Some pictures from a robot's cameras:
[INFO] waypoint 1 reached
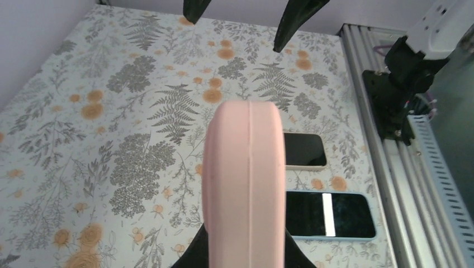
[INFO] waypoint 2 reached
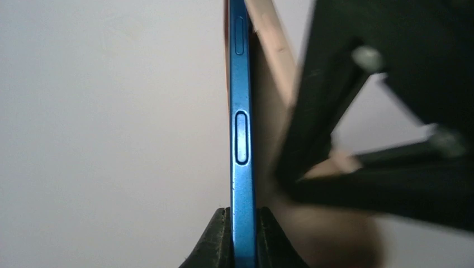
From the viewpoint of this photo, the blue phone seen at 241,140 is 3.4 in away.
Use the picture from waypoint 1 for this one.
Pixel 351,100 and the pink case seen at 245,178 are 21.7 in apart.
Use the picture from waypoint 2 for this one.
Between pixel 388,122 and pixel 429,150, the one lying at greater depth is pixel 388,122.
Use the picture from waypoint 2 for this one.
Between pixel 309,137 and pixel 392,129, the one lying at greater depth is pixel 392,129.
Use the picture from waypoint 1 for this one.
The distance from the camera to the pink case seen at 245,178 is 2.6 in.
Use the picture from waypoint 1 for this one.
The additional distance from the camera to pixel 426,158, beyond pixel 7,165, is 2.8 in.
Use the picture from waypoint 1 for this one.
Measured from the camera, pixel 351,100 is 21.5 in away.
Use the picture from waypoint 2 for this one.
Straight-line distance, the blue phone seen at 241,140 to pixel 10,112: 14.1 in.
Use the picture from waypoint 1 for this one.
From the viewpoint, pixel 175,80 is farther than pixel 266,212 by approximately 18.6 in.
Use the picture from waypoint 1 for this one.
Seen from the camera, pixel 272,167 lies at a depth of 2.6 in.
